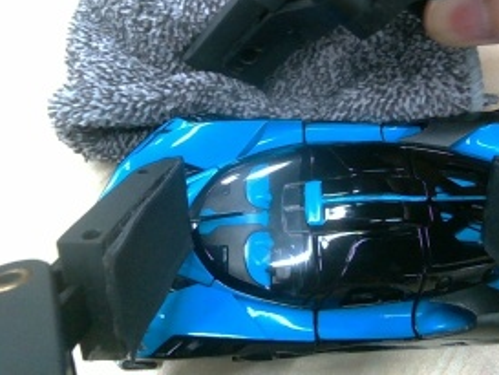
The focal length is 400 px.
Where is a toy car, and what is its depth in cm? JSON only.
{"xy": [339, 262], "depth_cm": 9.4}
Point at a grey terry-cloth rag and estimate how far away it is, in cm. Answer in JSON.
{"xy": [388, 77], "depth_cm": 12.3}
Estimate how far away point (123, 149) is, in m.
0.125
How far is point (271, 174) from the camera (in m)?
0.109
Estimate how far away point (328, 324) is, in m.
0.093
